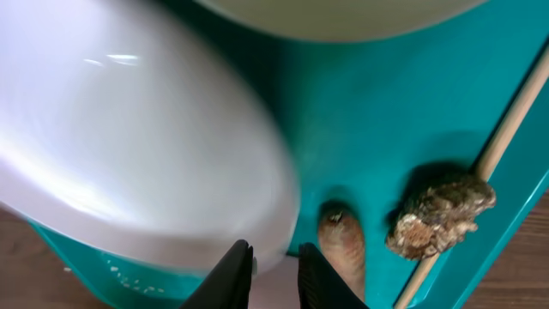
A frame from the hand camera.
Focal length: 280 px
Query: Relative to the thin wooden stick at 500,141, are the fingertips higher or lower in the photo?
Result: lower
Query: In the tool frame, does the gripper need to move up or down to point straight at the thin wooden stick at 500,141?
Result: up
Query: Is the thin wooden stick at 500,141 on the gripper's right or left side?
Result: right
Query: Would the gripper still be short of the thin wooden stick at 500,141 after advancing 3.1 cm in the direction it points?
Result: yes
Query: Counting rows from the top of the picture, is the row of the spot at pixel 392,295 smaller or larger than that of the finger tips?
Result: larger
